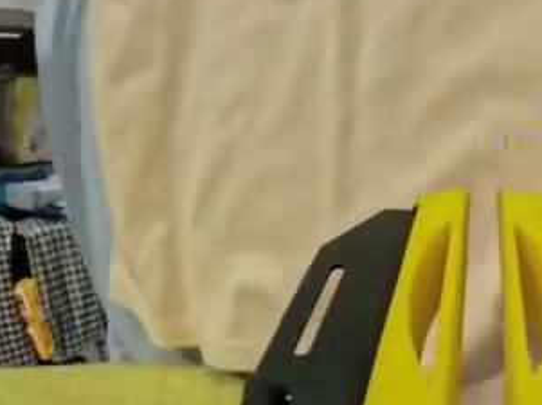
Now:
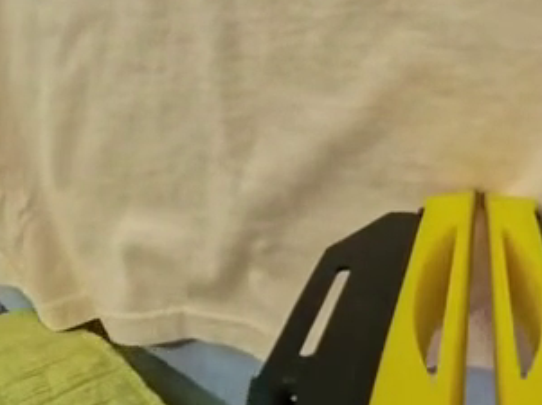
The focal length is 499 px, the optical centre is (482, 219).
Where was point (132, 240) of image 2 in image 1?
[244, 280]
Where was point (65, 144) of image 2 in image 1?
[207, 196]
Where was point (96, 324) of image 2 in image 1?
[193, 351]
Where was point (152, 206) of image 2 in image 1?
[266, 253]
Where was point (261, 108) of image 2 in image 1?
[363, 181]
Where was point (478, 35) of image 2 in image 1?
[521, 131]
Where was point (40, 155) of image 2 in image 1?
[183, 203]
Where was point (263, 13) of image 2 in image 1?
[373, 109]
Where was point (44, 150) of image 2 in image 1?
[187, 199]
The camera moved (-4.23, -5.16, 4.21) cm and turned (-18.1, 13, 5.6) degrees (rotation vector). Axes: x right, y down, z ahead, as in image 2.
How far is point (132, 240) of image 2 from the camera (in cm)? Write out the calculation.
Match in image 1: (244, 280)
Lens distortion: too large to triangulate
Estimated depth ≈ 27.8 cm
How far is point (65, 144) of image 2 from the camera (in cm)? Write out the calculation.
Match in image 1: (207, 196)
Lens distortion: too large to triangulate
Estimated depth ≈ 25.3 cm
